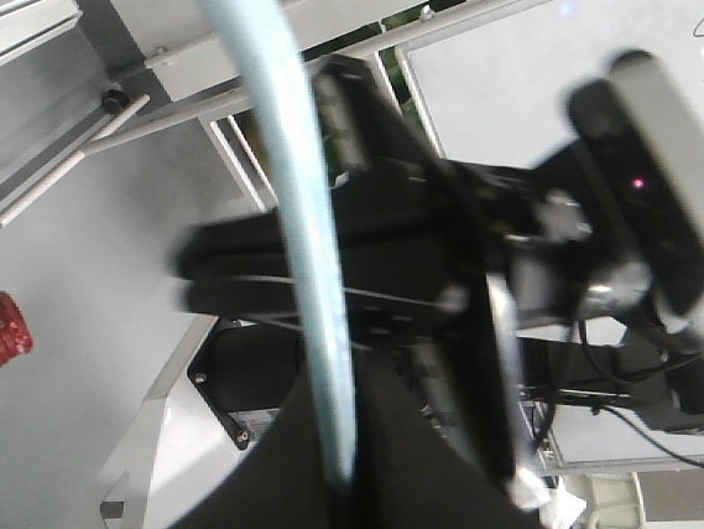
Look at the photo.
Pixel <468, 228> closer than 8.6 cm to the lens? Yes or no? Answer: No
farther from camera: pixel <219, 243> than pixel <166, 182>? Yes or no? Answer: No
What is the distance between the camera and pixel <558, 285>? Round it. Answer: 23 cm
